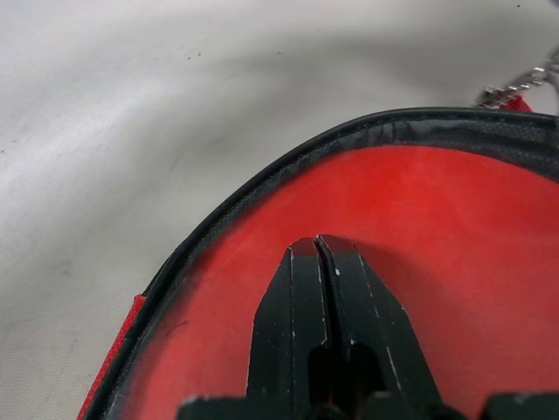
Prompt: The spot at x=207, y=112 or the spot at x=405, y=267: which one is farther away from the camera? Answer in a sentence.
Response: When the spot at x=207, y=112 and the spot at x=405, y=267 are compared by camera distance, the farther is the spot at x=207, y=112.

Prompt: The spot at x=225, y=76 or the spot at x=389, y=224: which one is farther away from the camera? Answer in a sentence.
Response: When the spot at x=225, y=76 and the spot at x=389, y=224 are compared by camera distance, the farther is the spot at x=225, y=76.

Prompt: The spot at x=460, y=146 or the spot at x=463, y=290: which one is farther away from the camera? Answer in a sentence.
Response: When the spot at x=460, y=146 and the spot at x=463, y=290 are compared by camera distance, the farther is the spot at x=460, y=146.

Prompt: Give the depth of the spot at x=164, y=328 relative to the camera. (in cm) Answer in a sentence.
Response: Relative to the camera, the spot at x=164, y=328 sits at a depth of 9.9 cm.

